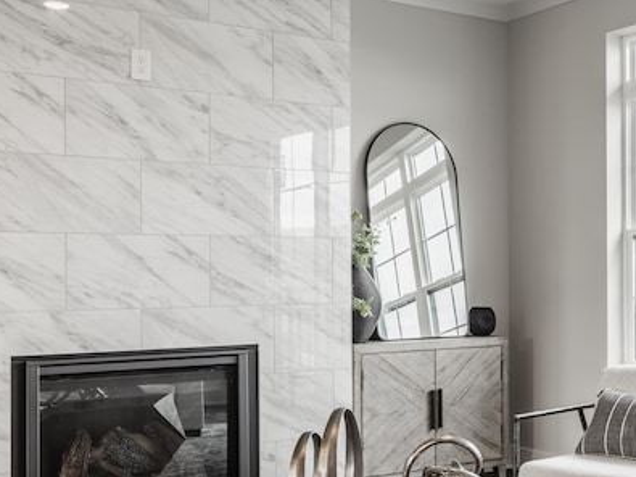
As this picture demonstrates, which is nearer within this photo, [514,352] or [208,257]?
[208,257]

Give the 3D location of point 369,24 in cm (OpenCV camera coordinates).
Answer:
(28, -115, 496)

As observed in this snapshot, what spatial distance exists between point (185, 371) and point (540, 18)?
2919 millimetres

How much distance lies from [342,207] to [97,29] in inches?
51.4

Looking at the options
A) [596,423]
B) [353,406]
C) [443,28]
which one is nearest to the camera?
[596,423]

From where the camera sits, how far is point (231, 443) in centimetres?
384

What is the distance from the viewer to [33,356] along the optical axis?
348 centimetres

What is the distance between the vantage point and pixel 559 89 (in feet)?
16.5

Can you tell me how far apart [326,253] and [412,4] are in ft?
5.66

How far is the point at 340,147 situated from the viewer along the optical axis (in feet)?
13.8

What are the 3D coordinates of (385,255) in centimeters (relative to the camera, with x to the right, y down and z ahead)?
(37, 9, 494)

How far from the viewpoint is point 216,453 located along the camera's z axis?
383 cm

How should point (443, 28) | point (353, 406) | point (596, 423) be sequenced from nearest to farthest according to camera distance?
point (596, 423)
point (353, 406)
point (443, 28)

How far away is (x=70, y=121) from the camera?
142 inches

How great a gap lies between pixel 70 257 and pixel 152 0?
1.10m

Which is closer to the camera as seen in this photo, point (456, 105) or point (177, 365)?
point (177, 365)

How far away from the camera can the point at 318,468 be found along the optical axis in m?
2.42

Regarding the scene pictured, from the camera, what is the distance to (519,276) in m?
5.28

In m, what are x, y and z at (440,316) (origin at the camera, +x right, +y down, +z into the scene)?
(0.68, 0.44, 5.04)

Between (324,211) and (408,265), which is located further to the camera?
(408,265)

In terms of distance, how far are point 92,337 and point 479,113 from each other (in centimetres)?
273

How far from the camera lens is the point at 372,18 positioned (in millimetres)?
4972

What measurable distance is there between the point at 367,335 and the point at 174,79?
5.28 feet
